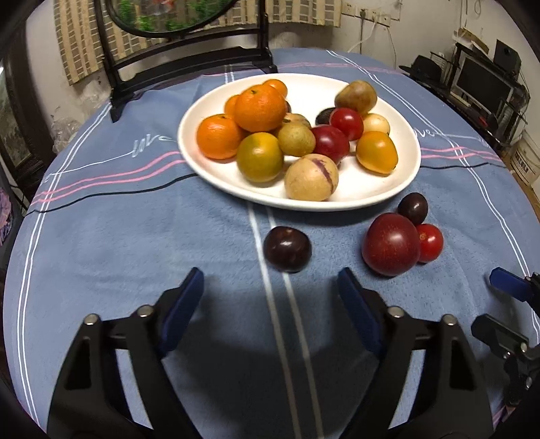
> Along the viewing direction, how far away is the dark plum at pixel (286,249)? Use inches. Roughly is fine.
5
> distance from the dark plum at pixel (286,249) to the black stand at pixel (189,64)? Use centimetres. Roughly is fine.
44
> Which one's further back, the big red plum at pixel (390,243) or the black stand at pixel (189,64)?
black stand
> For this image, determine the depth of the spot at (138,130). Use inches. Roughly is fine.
10
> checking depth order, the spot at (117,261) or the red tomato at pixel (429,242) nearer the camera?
red tomato at pixel (429,242)
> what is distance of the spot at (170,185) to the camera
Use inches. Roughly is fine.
7
